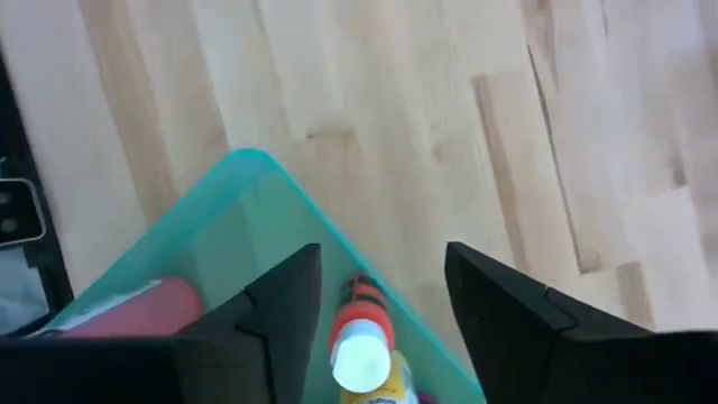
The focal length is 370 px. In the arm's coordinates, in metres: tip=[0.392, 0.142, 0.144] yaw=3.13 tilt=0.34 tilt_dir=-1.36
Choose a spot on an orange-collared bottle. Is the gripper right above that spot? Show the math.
Orange-collared bottle: pixel (361, 338)
Spot straight below the gripper: (389, 219)
Error right in the picture ≈ -0.012 m
Error up in the picture ≈ -0.045 m
Picture right, in the arm's axes = (cos(yaw), sin(yaw)) = (cos(3.13), sin(3.13)) = (-1.000, 0.012)
Picture up, in the arm's axes = (-sin(yaw), cos(yaw)) = (-0.012, -1.000)
Move = error right × picture right + error up × picture up = -0.012 × (-1.000, 0.012) + (-0.045) × (-0.012, -1.000) = (0.013, 0.045) m
Target = tip + move = (0.392, 0.142) + (0.013, 0.045) = (0.405, 0.187) m
Distance to move = √(0.013² + 0.045²) = 0.047 m
Lined up (within 0.02 m)? 0.047 ≥ 0.02, so no
